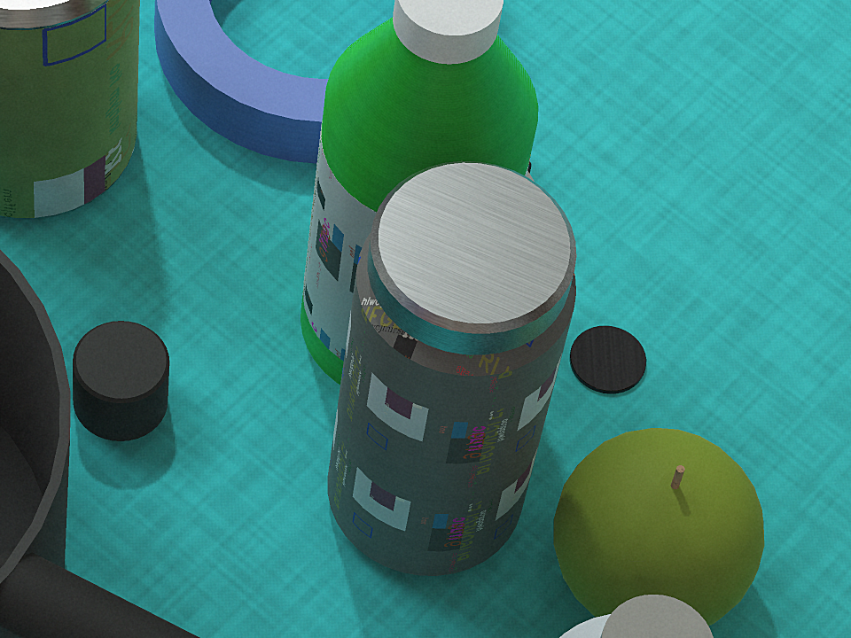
Q: Which is the closer of the two, the coin seen at column 607, row 359 or the point at column 27, row 595?
A: point at column 27, row 595
Q: In this picture, how far from the camera is the cylinder seen at column 121, row 380 in centimetres? Round it. Number only.
A: 91
Q: Give me the depth of the jar seen at column 449, row 365. Report lengths in centimetres. Round it. Number only.
A: 81
Q: From the jar seen at column 449, row 365, how far is the cylinder seen at column 121, row 380 in centimetres? Round it. Number only.
A: 15
Q: how far is the coin seen at column 607, row 359 from the point at column 144, row 428 in real life
Report lengths in centimetres. Round it. Number only.
A: 15
Q: Give me the direct distance from the point at column 319, row 100 to the point at column 268, row 179. Report lengths in centimetres. Round it. Number only.
A: 3
Q: I need the actual distance from the point at column 27, row 595 to the point at column 187, row 517, not the on-screen one. Report lengths in centimetres. Round it. Number only.
A: 13
Q: How far does the point at column 144, row 428 lie from the point of view of this shot in centimetres? Round it. Number only.
A: 93
